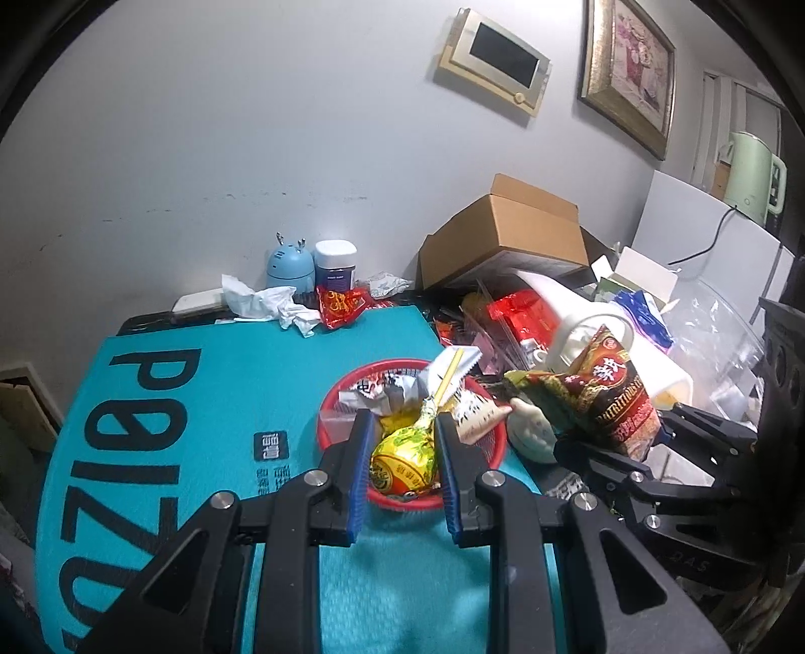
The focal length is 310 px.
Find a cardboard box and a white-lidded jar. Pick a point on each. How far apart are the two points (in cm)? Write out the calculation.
Cardboard box: at (524, 228), depth ≈ 41.8 cm
White-lidded jar: at (333, 257), depth ≈ 48.6 cm
Difference across the image ≈ 29.7 cm
Depth difference = 48.6 - 41.8 = 6.8 cm
Distance = sqrt(difference across the image^2 + depth difference^2) = sqrt(29.7^2 + 6.8^2) = 30.5 cm
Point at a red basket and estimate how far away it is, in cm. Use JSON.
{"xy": [493, 443], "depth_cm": 27.5}
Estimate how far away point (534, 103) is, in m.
0.443
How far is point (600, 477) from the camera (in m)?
0.110
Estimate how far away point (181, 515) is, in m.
0.205
